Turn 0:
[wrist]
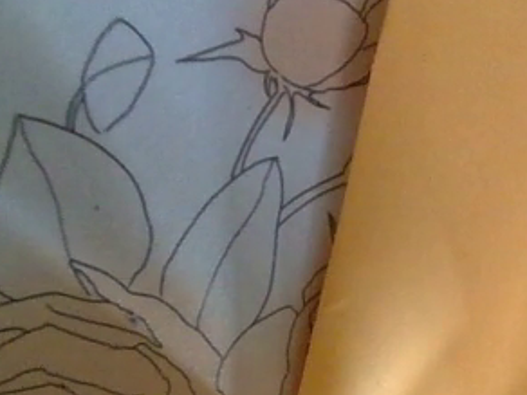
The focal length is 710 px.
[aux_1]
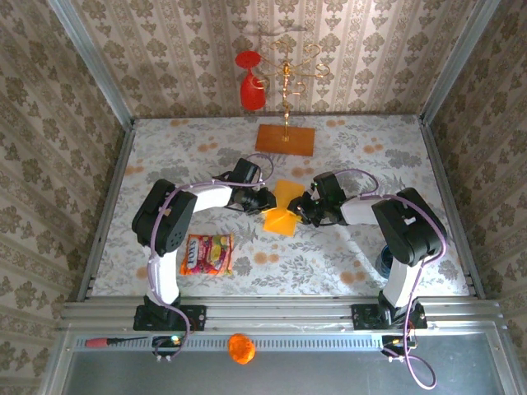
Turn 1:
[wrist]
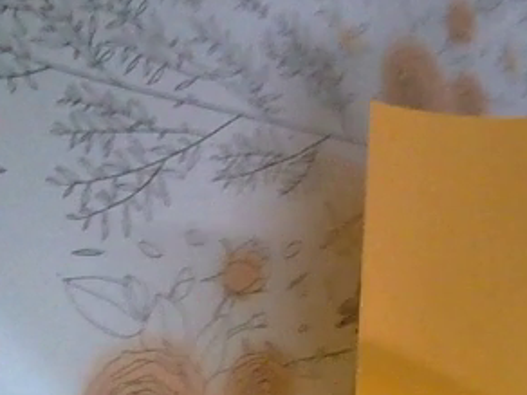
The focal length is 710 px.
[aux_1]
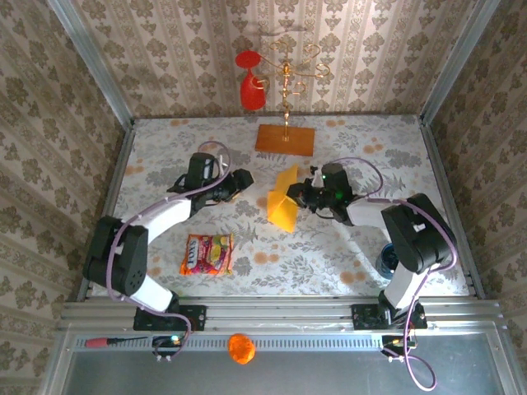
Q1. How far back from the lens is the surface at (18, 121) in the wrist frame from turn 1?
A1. 19.0 centimetres

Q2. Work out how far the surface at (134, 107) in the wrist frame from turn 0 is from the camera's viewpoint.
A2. 7.0 centimetres

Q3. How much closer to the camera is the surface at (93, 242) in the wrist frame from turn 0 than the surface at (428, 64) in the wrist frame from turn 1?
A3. 23.8 centimetres

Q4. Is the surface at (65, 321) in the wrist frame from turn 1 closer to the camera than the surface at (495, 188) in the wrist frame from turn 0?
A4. no

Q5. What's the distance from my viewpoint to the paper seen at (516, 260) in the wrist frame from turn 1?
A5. 19.5 centimetres

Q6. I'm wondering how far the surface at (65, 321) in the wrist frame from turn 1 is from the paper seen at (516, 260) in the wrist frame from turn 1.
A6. 12.5 centimetres

